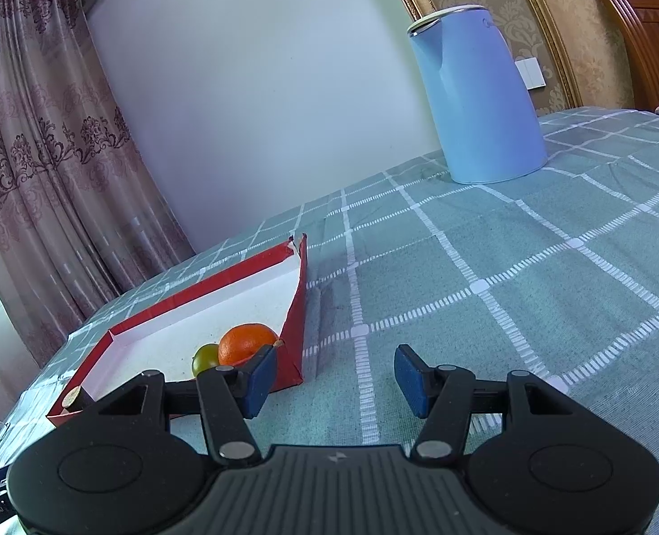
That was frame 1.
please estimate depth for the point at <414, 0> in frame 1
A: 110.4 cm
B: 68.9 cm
B
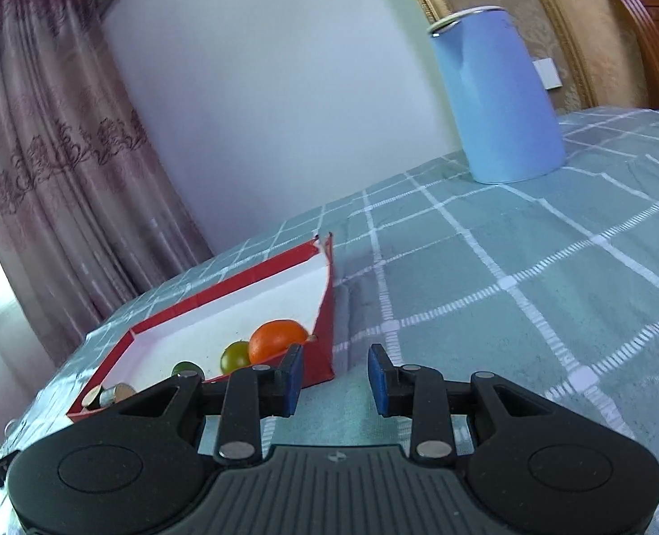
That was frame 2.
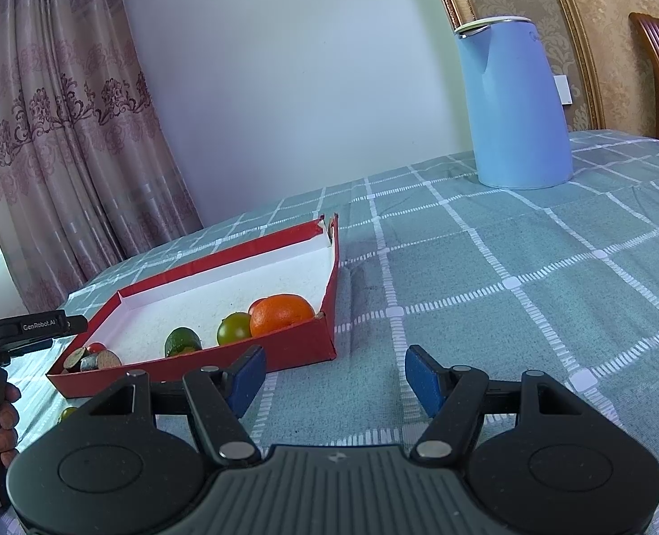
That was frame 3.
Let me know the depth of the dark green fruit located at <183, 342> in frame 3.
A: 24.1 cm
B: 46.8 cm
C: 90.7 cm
A
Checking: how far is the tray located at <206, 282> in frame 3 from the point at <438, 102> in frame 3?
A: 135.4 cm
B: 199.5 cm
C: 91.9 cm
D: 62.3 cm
C
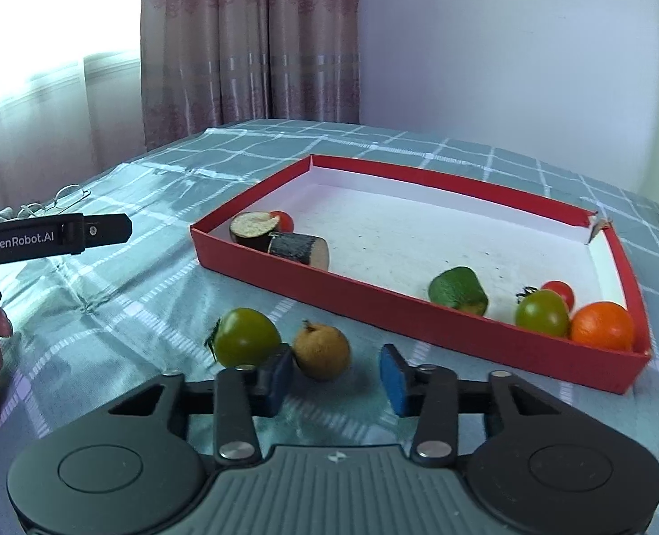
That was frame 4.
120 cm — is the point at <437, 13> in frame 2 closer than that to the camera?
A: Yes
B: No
A
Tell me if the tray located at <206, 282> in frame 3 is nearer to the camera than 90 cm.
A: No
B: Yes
B
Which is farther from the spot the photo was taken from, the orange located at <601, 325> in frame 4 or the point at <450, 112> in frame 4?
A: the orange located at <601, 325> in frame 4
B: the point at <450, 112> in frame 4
B
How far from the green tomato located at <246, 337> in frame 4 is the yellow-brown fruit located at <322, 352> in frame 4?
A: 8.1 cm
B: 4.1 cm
B
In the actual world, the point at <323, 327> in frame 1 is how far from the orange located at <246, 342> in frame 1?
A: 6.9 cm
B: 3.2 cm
A
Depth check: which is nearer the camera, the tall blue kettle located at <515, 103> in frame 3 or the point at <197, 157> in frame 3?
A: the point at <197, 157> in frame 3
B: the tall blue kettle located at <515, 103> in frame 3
B
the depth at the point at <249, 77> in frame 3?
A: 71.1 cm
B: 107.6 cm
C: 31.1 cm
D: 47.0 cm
B
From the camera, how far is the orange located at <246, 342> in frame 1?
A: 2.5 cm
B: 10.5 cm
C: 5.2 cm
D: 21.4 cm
D
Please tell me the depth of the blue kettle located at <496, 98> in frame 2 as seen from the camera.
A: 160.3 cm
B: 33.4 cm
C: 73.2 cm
B
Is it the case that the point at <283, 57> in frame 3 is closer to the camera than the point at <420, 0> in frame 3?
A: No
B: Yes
A
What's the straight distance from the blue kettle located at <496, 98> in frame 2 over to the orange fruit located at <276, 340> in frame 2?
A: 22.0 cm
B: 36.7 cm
B
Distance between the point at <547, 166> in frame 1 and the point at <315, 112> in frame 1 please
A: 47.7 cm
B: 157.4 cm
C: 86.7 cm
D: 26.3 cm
C
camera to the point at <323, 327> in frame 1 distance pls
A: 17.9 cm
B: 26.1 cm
B
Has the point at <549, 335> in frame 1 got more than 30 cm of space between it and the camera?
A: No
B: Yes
A
